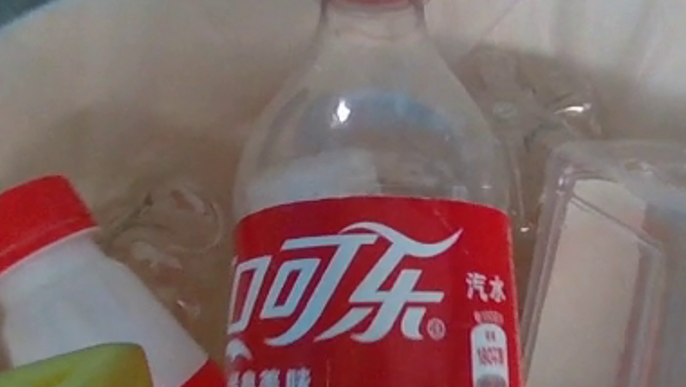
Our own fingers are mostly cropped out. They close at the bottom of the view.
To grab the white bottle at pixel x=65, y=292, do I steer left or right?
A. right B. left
B

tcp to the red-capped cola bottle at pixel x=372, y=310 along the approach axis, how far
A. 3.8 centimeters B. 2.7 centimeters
B

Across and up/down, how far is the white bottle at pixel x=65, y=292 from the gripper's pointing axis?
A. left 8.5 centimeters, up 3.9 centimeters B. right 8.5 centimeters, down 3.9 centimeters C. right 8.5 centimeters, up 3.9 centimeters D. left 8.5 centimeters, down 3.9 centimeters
D

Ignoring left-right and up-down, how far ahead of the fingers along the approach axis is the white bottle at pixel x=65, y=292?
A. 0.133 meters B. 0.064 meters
B

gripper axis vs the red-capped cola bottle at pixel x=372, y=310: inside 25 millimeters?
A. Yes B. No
A

